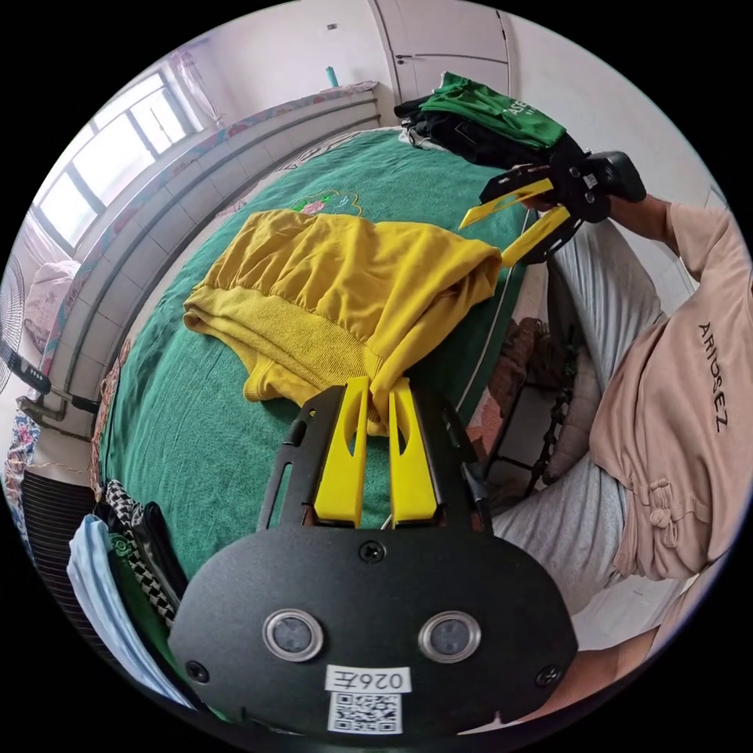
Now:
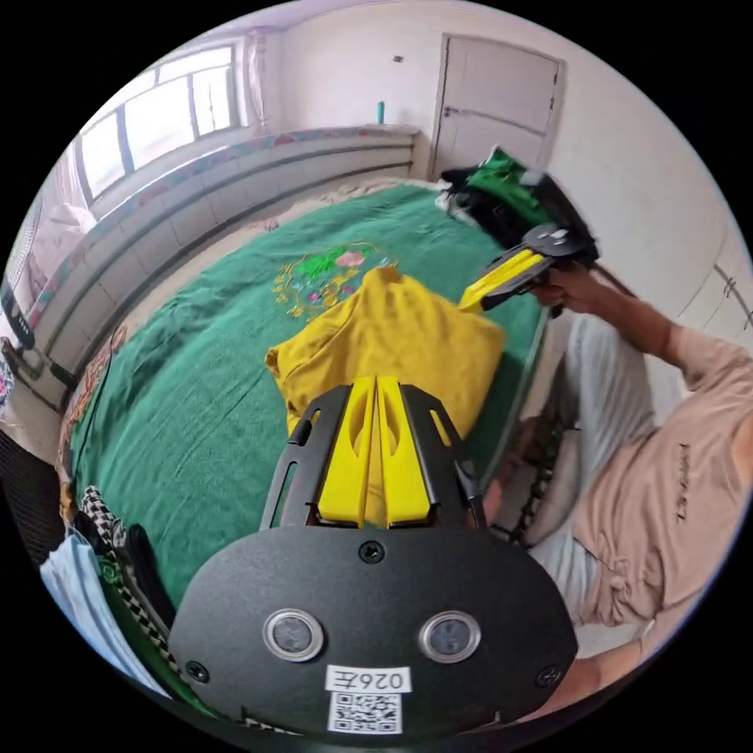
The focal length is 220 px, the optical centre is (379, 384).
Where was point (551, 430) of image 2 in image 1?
[566, 346]
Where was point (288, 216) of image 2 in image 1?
[254, 192]
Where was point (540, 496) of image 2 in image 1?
[562, 420]
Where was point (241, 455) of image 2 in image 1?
[221, 407]
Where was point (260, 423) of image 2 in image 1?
[233, 374]
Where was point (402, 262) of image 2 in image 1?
[363, 195]
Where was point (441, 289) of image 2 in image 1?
[405, 209]
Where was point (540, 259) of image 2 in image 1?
moved
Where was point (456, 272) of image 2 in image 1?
[422, 191]
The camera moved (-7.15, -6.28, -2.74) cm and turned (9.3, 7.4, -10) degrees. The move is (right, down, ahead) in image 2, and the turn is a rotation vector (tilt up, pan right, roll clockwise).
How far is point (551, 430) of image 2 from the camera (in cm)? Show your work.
Same point in image 1: (566, 346)
Lens distortion: too large to triangulate
Depth by eye ≈ 42.1 cm
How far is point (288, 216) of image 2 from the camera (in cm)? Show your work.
Same point in image 1: (254, 192)
Lens distortion: too large to triangulate
Depth by eye ≈ 59.2 cm
